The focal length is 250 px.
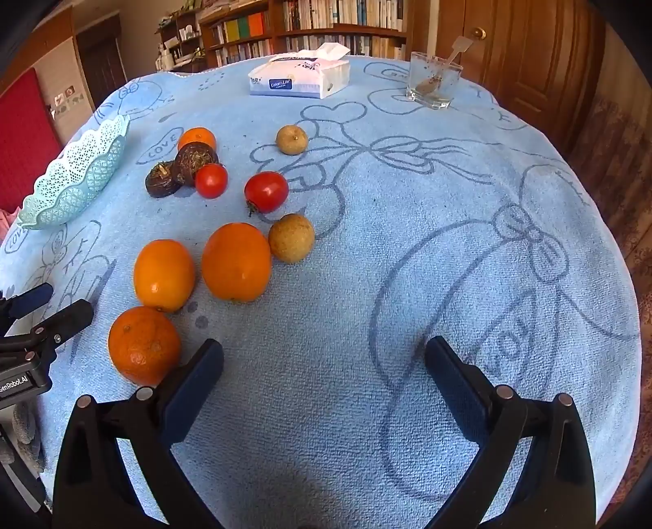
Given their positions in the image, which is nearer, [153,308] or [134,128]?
[153,308]

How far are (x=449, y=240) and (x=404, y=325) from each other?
0.220 ft

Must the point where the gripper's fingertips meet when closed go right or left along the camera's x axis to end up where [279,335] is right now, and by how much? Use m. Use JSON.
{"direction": "left", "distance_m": 0.023}

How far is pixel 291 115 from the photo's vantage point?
0.25 metres

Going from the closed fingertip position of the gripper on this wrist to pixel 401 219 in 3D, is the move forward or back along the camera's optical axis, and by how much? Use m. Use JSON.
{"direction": "forward", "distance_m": 0.027}

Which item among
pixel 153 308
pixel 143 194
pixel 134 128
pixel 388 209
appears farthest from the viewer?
pixel 134 128

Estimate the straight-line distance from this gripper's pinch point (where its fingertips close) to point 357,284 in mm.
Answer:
33

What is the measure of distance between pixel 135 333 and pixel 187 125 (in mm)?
306

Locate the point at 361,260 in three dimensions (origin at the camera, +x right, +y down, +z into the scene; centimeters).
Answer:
(2.1, -0.4, 14.0)

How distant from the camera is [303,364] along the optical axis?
109 mm

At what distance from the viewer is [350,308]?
12.4 cm

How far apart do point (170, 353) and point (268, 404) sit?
5.0 cm

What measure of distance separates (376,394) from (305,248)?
0.08 metres

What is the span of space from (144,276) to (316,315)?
0.09 m

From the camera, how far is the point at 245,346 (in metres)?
0.11

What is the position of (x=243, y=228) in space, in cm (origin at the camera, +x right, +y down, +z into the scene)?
(-4.0, -2.0, 12.0)

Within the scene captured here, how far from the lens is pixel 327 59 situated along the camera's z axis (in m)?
0.26

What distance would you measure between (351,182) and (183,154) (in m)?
0.14

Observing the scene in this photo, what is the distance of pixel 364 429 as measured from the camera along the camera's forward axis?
91mm

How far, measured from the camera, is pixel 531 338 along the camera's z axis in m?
0.10

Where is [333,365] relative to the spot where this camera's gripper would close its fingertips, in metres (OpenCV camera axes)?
(0.003, 0.008, -0.021)

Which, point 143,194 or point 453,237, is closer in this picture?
point 453,237

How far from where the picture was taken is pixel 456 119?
24.6cm

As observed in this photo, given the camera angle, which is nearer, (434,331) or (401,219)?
(434,331)

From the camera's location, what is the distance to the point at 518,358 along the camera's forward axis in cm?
9.9

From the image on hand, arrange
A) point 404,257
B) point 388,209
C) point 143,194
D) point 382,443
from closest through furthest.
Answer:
1. point 382,443
2. point 404,257
3. point 388,209
4. point 143,194

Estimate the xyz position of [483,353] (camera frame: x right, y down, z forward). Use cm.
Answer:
(8.3, 4.4, 10.5)
